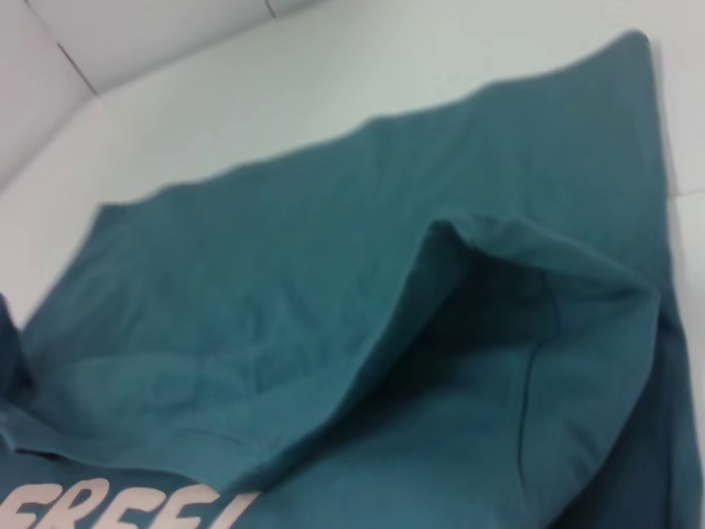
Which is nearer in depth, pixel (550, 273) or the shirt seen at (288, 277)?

pixel (550, 273)

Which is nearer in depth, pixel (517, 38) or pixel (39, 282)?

pixel (517, 38)

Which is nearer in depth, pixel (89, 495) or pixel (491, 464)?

pixel (491, 464)

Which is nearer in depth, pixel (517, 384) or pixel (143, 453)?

pixel (517, 384)

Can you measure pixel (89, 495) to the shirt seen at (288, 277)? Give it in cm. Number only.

17.5

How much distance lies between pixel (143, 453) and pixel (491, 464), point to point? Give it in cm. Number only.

21.0

